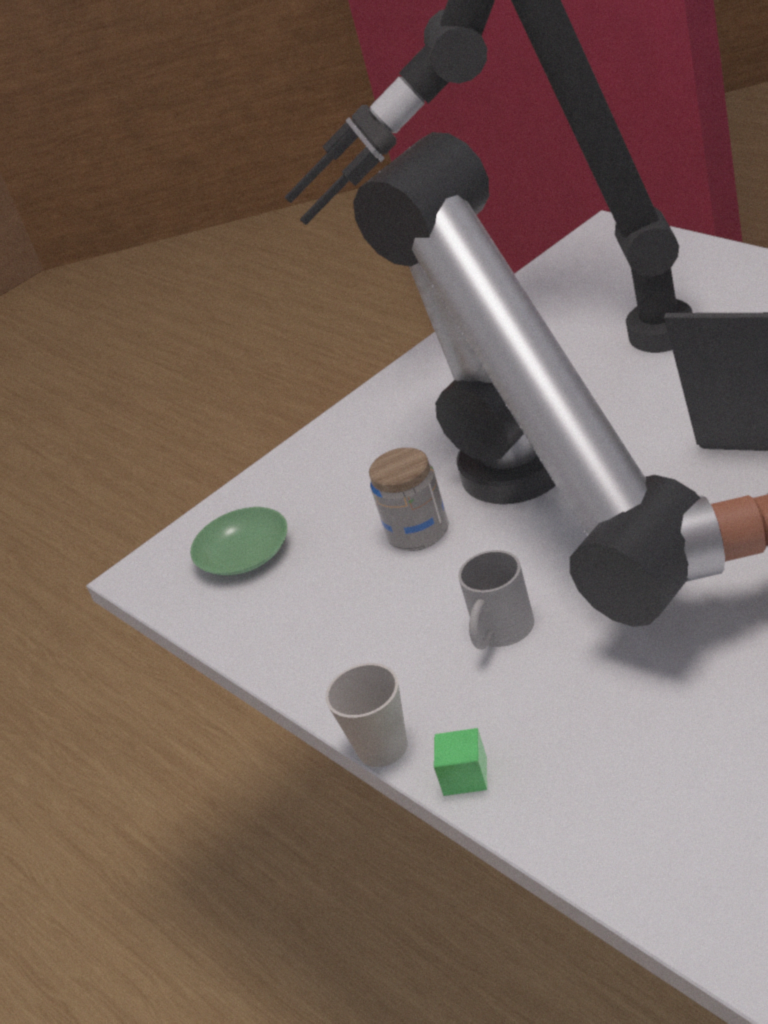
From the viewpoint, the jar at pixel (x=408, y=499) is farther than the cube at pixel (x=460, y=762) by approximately 0.29 m.
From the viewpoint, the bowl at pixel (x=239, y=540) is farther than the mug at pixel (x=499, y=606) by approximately 0.30 m.
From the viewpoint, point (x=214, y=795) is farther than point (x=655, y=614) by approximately 1.06 m.
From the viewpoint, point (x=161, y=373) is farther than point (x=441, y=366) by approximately 1.61 m.
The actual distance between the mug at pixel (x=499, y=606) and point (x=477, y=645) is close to 0.05 m.
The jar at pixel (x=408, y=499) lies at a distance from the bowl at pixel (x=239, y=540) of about 0.26 m.
